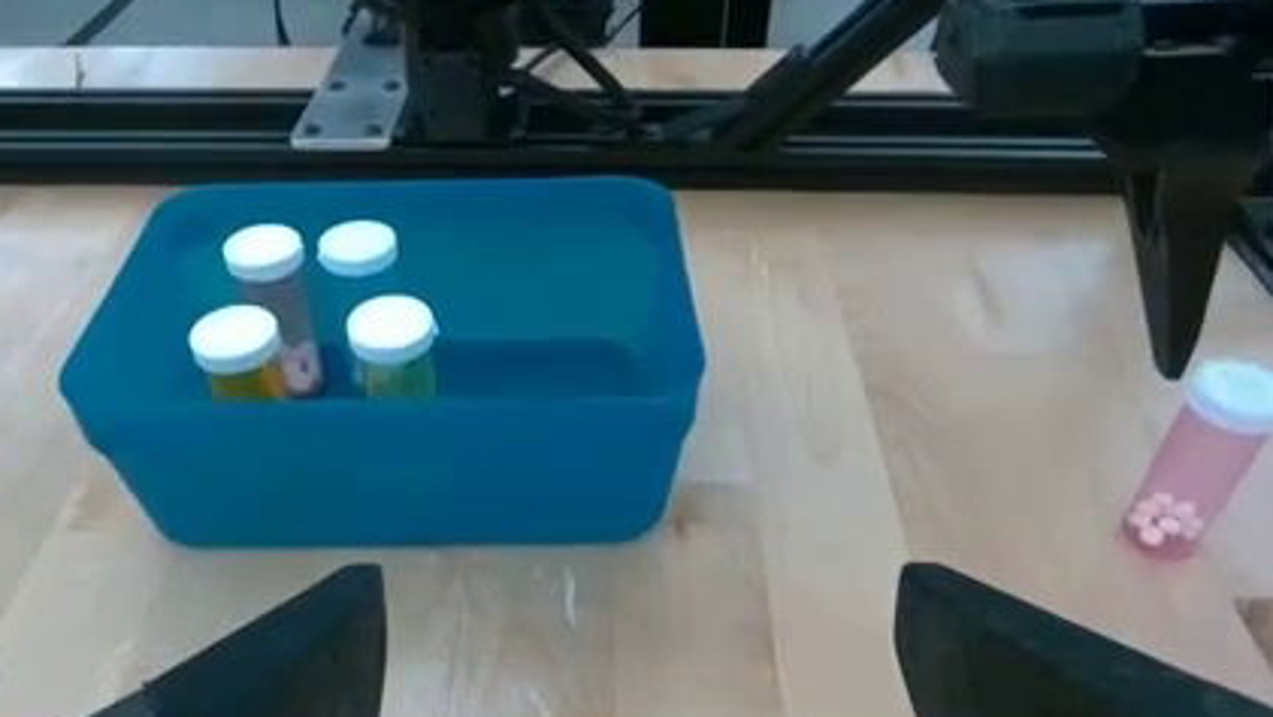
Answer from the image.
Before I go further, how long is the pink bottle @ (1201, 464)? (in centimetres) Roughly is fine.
7 centimetres

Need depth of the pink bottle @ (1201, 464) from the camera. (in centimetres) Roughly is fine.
29 centimetres

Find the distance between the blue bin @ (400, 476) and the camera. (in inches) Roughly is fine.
11 inches

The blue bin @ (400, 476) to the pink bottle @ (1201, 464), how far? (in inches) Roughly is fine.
9 inches

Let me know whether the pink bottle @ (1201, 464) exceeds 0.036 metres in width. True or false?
False

